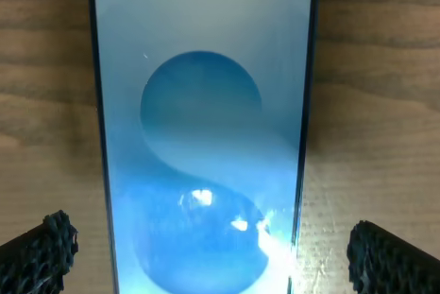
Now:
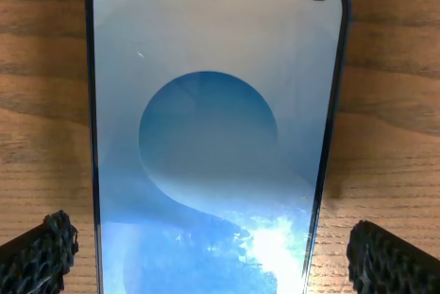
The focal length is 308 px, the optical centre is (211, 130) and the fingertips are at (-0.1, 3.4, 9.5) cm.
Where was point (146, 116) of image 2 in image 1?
[147, 94]
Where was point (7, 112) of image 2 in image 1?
[24, 99]
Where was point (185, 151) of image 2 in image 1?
[182, 124]
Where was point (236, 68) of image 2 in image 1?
[223, 48]
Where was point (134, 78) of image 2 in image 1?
[134, 61]
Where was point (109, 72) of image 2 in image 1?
[112, 58]
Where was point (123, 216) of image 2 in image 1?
[130, 186]
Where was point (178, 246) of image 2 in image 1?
[181, 212]
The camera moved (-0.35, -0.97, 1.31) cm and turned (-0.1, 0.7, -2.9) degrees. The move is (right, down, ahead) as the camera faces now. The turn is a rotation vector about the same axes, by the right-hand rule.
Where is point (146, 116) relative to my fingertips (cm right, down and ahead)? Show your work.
Same point in image 1: (147, 94)
Lens distortion: small
Without the rotation = (147, 94) rotated by (0.1, -0.7, 2.9) degrees = (145, 90)
Shift in y = 90 − 116 = -26 px
Pixels from centre = 90 − 130 = -40 px
Depth = (focal length × move down − pixels from centre × move ahead) ÷ shift = (308 × (-0.97) − (-40) × 1.31) ÷ (-26) = (-298.76 − (-52.4)) ÷ (-26) = -246.36 ÷ (-26) = 9.5 cm
Right of the camera = (x − centre x) × depth ÷ focal length = (146 − 211) × 9.5 ÷ 308 = -2.0 cm
Down from the camera = (y − centre y) × depth ÷ focal length = (116 − 130) × 9.5 ÷ 308 = -0.4 cm
Offset = (right, down, depth) − fingertips = (-2.0, -0.4, 9.5) − (-0.1, 3.4, 9.5) = (-1.9, -3.8, 0.0) cm
Between the fingers? no
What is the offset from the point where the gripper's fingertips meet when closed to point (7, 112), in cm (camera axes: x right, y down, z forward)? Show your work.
Same point in image 1: (24, 99)
Lens distortion: small
Without the rotation = (24, 99) rotated by (0.1, -0.7, 2.9) degrees = (21, 89)
Shift in y = 89 − 112 = -23 px
Pixels from centre = 89 − 130 = -41 px
Depth = (focal length × move down − pixels from centre × move ahead) ÷ shift = (308 × (-0.97) − (-41) × 1.31) ÷ (-23) = (-298.76 − (-53.71)) ÷ (-23) = -245.05 ÷ (-23) = 10.7 cm
Right of the camera = (x − centre x) × depth ÷ focal length = (7 − 211) × 10.7 ÷ 308 = -7.1 cm
Down from the camera = (y − centre y) × depth ÷ focal length = (112 − 130) × 10.7 ÷ 308 = -0.6 cm
Offset = (right, down, depth) − fingertips = (-7.1, -0.6, 10.7) − (-0.1, 3.4, 9.5) = (-7.0, -4.0, 1.2) cm
Between the fingers? no
